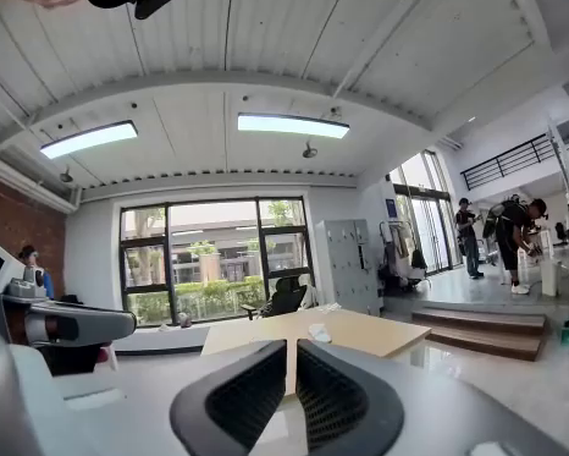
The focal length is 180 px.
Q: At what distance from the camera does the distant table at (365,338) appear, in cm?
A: Approximately 66.2 cm
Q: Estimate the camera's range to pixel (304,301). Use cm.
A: Approximately 287.9 cm
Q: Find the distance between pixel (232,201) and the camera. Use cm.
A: Approximately 318.8 cm
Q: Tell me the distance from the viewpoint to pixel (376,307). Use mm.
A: Approximately 2591 mm
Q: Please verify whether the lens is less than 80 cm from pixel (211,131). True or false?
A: False
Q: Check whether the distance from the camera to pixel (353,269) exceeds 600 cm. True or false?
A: False
